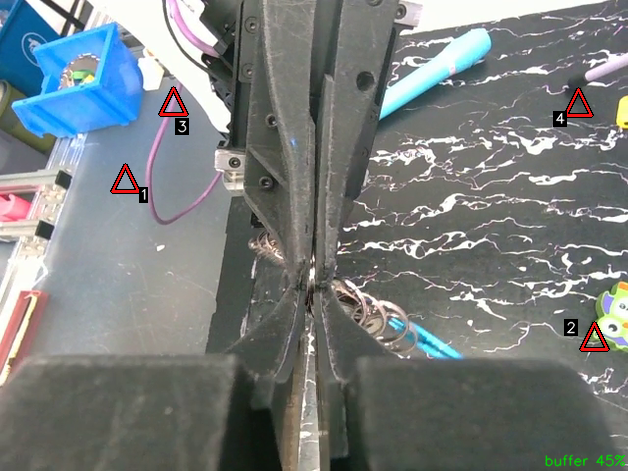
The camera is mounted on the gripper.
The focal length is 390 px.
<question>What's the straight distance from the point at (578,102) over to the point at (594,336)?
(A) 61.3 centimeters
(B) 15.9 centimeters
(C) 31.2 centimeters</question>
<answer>C</answer>
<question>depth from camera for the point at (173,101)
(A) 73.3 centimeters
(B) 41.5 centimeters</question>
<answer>A</answer>
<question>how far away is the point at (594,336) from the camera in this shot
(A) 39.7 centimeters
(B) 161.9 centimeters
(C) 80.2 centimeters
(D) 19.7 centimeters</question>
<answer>A</answer>
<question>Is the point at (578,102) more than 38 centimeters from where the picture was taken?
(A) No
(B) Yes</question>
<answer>B</answer>
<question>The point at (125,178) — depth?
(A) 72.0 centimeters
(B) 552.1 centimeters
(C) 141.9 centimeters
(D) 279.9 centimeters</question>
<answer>A</answer>
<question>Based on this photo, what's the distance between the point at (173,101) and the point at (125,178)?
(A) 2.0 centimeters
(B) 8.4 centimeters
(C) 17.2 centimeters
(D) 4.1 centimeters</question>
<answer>C</answer>
